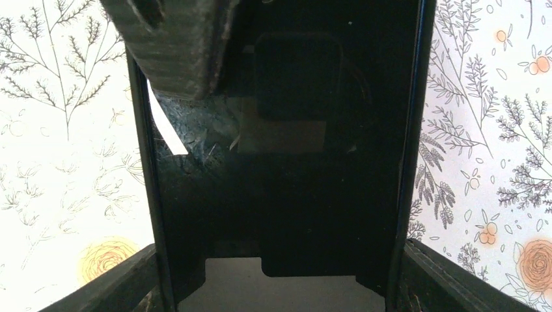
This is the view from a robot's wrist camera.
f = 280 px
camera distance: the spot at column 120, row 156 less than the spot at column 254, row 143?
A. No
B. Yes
A
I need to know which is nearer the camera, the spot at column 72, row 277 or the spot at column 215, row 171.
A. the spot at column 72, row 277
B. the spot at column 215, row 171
B
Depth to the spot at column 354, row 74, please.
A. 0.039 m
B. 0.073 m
B
